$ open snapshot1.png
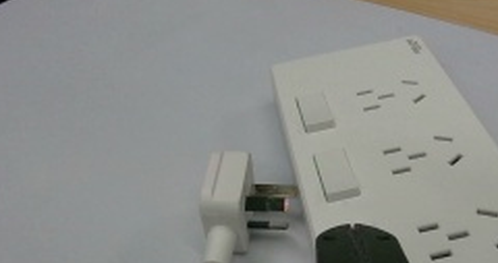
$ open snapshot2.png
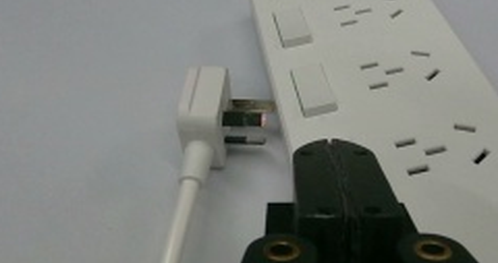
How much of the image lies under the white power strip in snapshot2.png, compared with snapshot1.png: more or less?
more
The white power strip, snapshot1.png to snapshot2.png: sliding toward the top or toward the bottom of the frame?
toward the top
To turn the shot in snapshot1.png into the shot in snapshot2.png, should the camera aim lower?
yes
